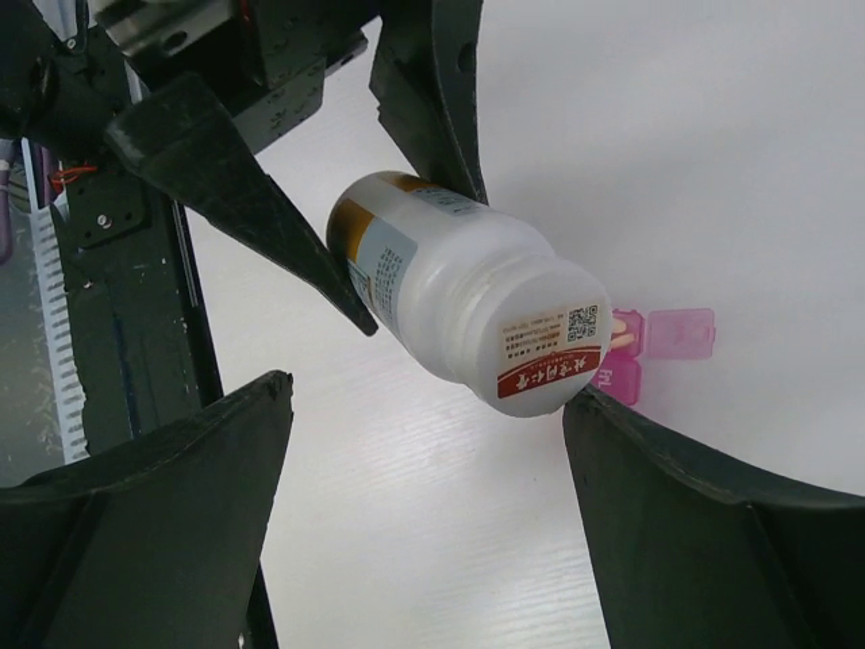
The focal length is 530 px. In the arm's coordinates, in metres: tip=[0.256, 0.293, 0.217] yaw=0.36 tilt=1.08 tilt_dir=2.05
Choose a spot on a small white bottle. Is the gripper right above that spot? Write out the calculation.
Small white bottle: pixel (500, 317)
Where the gripper would land: (496, 409)
Offset right in the image ~ 0.025 m
Offset up in the image ~ 0.013 m
Image right, in the arm's axes = (cos(yaw), sin(yaw)) = (cos(0.36), sin(0.36)) = (0.936, 0.352)
Image up, in the arm's axes = (-sin(yaw), cos(yaw)) = (-0.352, 0.936)
Move = offset right * image right + offset up * image up = 0.025 * (0.936, 0.352) + 0.013 * (-0.352, 0.936) = (0.019, 0.021) m
Target = tip + move = (0.256, 0.293) + (0.019, 0.021) = (0.275, 0.314) m
Length of the move = sqrt(0.019**2 + 0.021**2) = 0.028 m
Lined up (within 0.02 m)? 0.028 >= 0.02, so no
